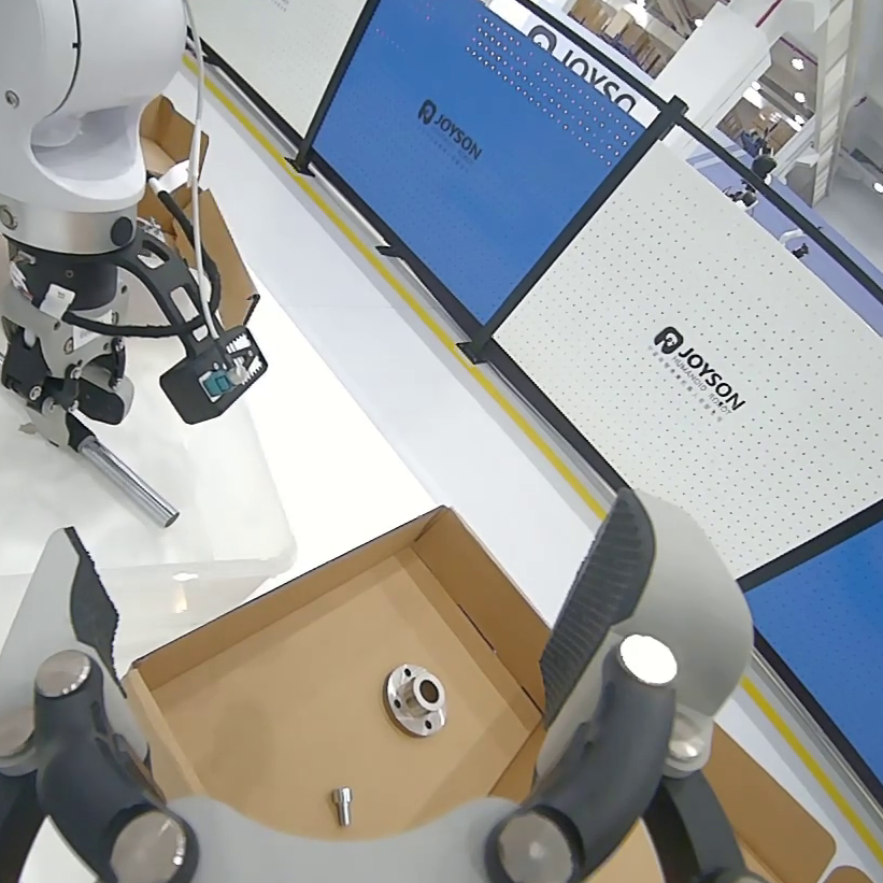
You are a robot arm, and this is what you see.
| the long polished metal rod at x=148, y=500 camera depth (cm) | 37.0 |
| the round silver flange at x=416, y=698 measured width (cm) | 4.6 |
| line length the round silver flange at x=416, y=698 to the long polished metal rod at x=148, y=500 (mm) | 239 |
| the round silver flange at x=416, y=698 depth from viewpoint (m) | 0.373 |
